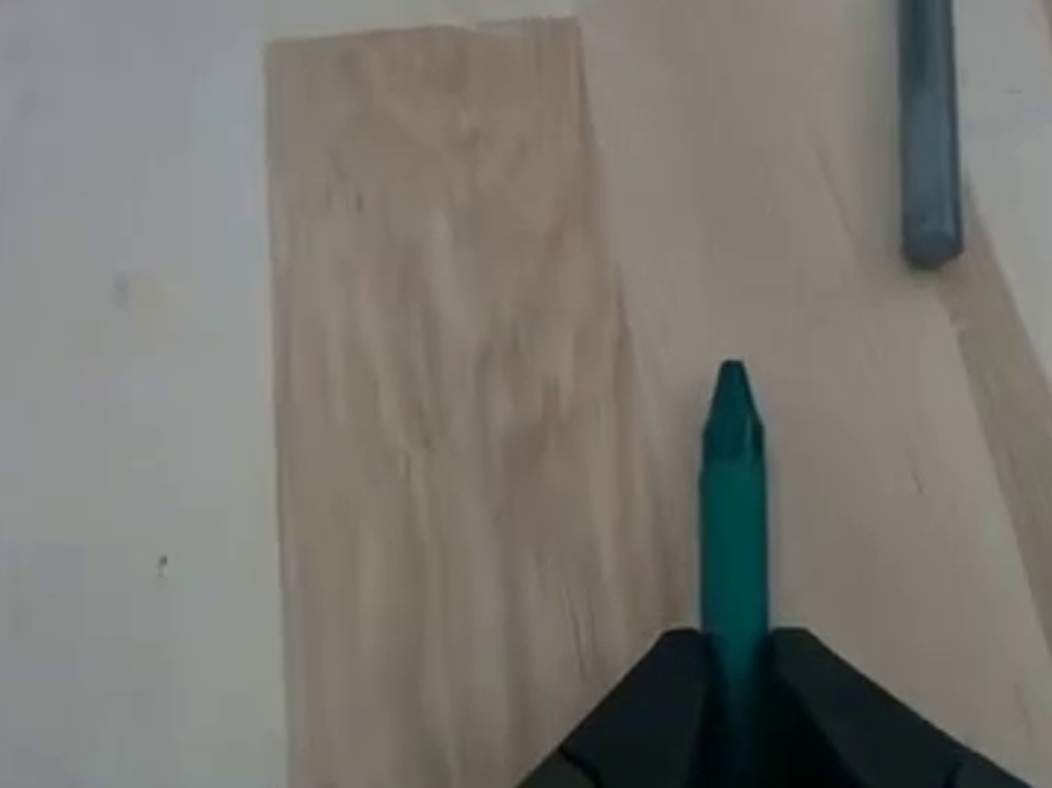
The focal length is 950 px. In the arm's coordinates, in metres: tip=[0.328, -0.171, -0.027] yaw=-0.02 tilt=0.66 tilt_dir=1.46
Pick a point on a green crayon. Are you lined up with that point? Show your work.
Green crayon: at (728, 478)
Spot straight below the gripper: (742, 683)
Offset right in the image ≈ -0.005 m
Offset up in the image ≈ 0.016 m
Image right, in the arm's axes = (cos(yaw), sin(yaw)) = (cos(-0.02), sin(-0.02)) = (1.000, -0.020)
Image up, in the arm's axes = (-sin(yaw), cos(yaw)) = (0.020, 1.000)
Move = offset right * image right + offset up * image up = -0.005 * (1.000, -0.020) + 0.016 * (0.020, 1.000) = (-0.005, 0.016) m
New position = tip + move = (0.328, -0.171) + (-0.005, 0.016) = (0.323, -0.155) m
Distance to move = sqrt((-0.005)^2 + 0.016^2) = 0.017 m
Lined up (within 0.02 m)? 0.017 < 0.02, so yes
